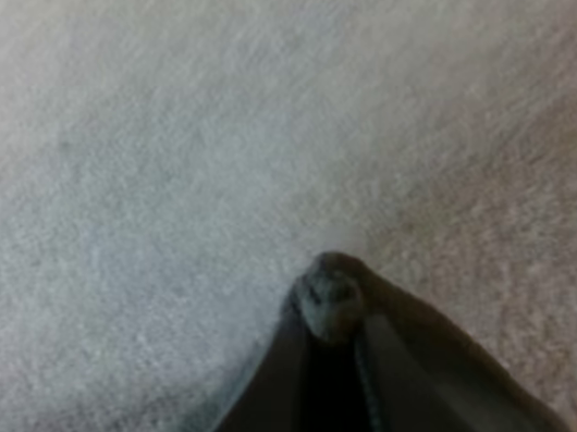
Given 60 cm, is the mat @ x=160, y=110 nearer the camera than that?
yes

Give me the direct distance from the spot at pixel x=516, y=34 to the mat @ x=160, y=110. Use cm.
approx 15.4 cm

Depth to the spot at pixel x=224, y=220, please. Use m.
0.279 m.

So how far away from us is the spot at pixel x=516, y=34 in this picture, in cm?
24.4 cm, roughly.

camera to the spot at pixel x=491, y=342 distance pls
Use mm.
Somewhere near 227 mm.

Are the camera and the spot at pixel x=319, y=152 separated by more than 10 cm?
yes

